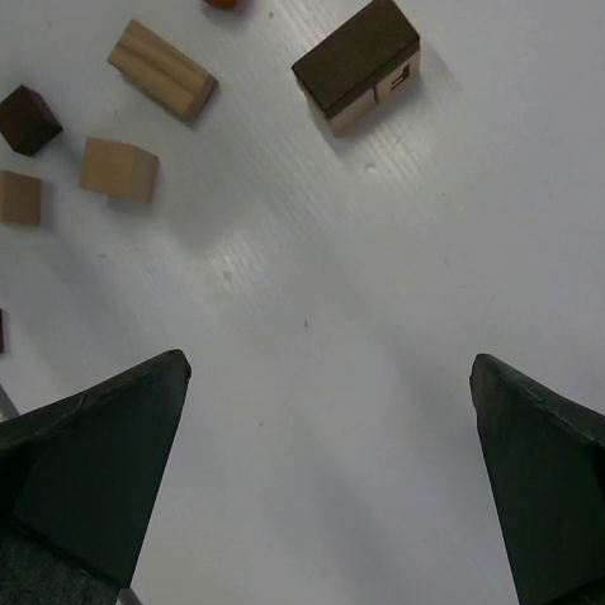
[INFO] the tan block at (116, 170) range from camera: 0.280 m
[INFO] the dark reddish-brown block at (23, 117) depth: 0.300 m
[INFO] the dark reddish-brown block at (23, 117) - width: 0.033 m
[INFO] the dark brown wood block at (376, 45) camera depth: 0.245 m
